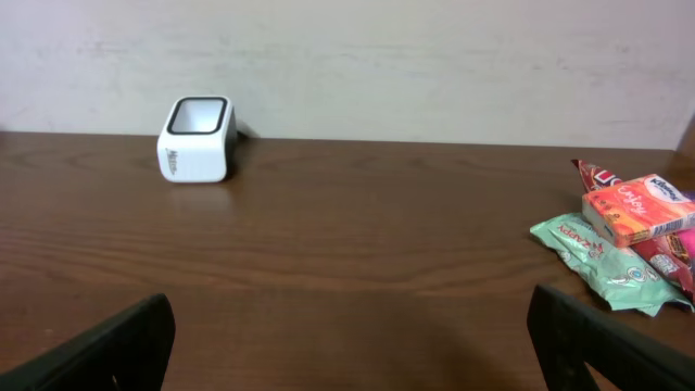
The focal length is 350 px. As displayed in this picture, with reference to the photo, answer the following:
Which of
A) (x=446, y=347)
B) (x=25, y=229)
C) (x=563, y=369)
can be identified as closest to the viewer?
(x=563, y=369)

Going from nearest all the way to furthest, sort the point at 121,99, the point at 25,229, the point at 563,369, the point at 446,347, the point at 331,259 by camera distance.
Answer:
the point at 563,369 < the point at 446,347 < the point at 331,259 < the point at 25,229 < the point at 121,99

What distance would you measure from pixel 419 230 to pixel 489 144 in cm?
30.3

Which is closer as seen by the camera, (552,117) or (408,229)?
(408,229)

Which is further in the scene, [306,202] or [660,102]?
[660,102]

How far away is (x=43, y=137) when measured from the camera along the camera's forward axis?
0.59 meters

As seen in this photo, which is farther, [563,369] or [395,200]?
[395,200]

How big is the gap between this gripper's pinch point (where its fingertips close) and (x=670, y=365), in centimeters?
6.6

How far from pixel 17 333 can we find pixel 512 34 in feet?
2.18

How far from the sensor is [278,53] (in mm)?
530

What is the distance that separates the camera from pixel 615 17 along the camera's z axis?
51.4 centimetres

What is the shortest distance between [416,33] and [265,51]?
0.23 meters

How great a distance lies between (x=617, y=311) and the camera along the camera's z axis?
304 mm

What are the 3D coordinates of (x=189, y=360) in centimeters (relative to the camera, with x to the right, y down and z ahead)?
(-11.5, 12.3, 25.9)

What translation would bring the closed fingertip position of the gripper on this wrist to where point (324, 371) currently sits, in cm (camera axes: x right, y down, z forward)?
(-1.4, 9.4, 15.9)

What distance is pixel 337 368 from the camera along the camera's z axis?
25.5 cm

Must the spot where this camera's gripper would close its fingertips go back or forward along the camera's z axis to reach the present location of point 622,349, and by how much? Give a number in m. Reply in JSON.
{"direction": "back", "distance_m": 0.031}

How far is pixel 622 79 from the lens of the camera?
55.8 cm

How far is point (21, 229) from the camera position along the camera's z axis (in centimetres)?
38.4

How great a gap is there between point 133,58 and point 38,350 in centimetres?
43.5

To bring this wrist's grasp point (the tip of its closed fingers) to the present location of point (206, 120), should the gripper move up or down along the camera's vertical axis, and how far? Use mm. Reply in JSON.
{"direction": "up", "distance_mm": 133}

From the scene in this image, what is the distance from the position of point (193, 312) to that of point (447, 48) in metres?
0.49

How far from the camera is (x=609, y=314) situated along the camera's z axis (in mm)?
302

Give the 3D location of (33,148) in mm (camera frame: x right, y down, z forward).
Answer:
(-496, -73, 556)

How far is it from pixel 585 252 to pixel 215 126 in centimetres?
44.3

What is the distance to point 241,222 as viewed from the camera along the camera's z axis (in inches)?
15.93

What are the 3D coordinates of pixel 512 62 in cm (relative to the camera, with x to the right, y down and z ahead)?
(26.0, -20.4, 54.3)
